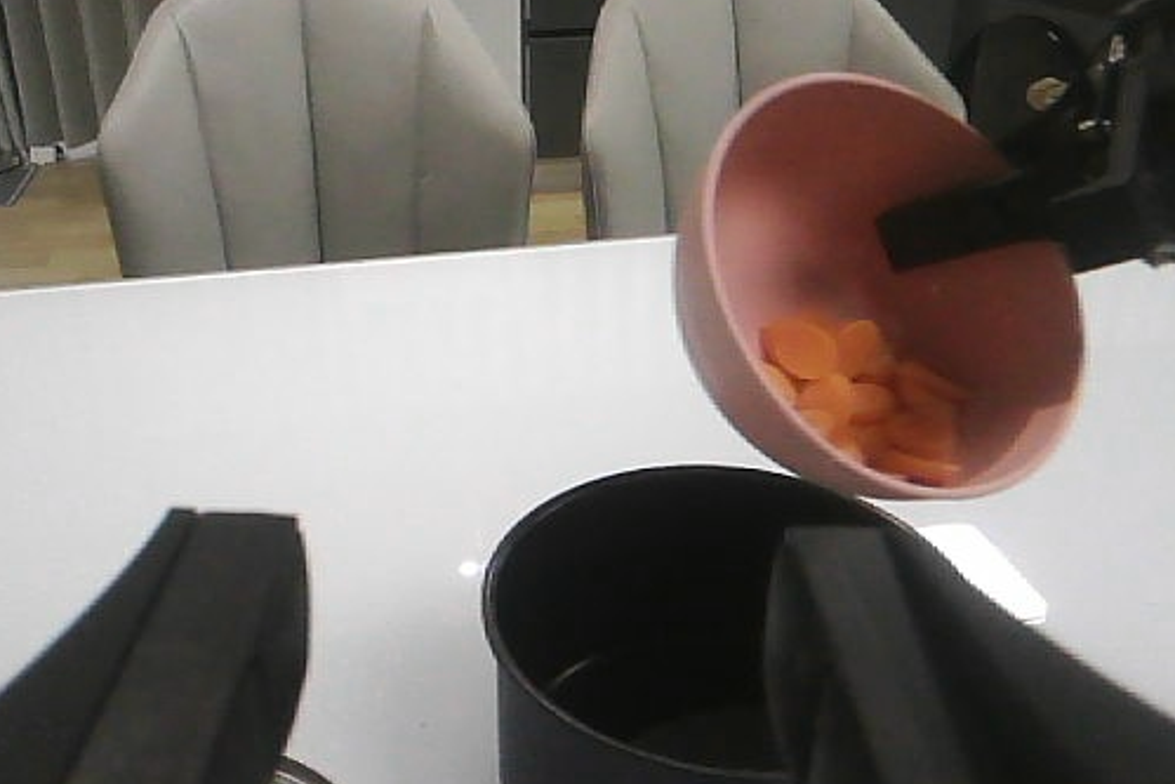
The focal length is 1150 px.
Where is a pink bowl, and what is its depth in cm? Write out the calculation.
Pixel: (822, 151)
Opposite edges: (693, 202), (1076, 394)
Size in pixels = sqrt((1076 - 693)^2 + (394 - 202)^2) = 428 px
Actual size ≈ 12.7 cm
Depth = focal length * actual size / size in pixels = 1150 * 12.7 / 428 = 34.1 cm
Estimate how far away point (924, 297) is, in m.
0.376
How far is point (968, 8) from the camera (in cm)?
236.6
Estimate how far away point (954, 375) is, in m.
0.366
